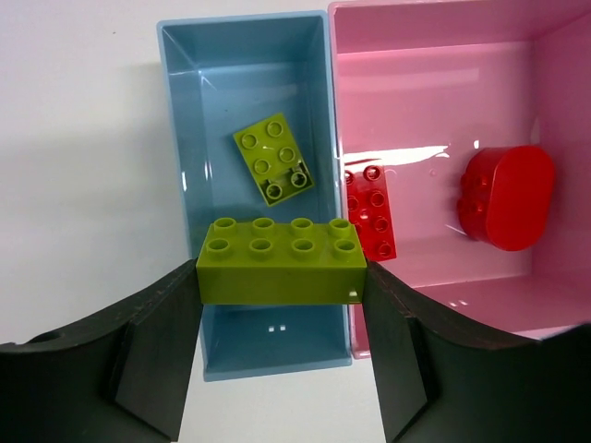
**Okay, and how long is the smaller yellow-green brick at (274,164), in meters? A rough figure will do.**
0.05 m, roughly.

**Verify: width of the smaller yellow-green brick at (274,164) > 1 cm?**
Yep.

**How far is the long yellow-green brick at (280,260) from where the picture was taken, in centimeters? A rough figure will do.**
Approximately 13 cm.

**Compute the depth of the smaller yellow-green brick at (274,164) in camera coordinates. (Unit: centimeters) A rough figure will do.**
Estimated at 21 cm.

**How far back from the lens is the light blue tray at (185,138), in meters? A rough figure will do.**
Somewhere near 0.18 m.

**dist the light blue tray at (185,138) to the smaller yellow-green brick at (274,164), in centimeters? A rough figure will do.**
Estimated: 6 cm.

